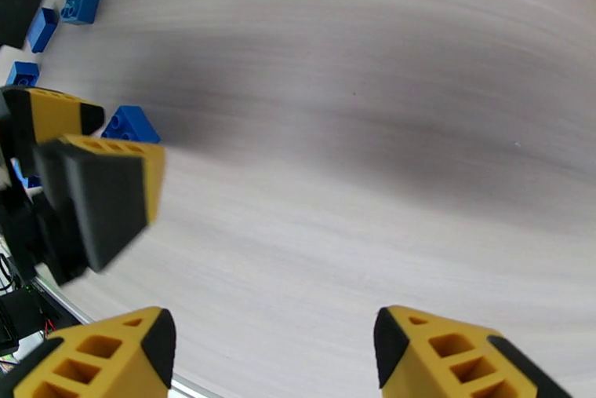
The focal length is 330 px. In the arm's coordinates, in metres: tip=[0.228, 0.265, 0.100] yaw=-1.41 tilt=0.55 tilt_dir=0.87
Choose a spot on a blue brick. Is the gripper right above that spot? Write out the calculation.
Blue brick: at (130, 124)
Spot straight below the gripper: (347, 242)
Offset right in the picture ≈ -0.130 m
Offset up in the picture ≈ 0.066 m
Picture right, in the arm's axes = (cos(yaw), sin(yaw)) = (cos(-1.41), sin(-1.41)) = (0.160, -0.987)
Picture up, in the arm's axes = (-sin(yaw), cos(yaw)) = (0.987, 0.160)
Move = offset right × picture right + offset up × picture up = -0.130 × (0.160, -0.987) + 0.066 × (0.987, 0.160) = (0.044, 0.139) m
Target = tip + move = (0.228, 0.265) + (0.044, 0.139) = (0.272, 0.404) m
Distance to move = √(0.044² + 0.139²) = 0.146 m
Lined up (within 0.02 m)? 0.146 ≥ 0.02, so no
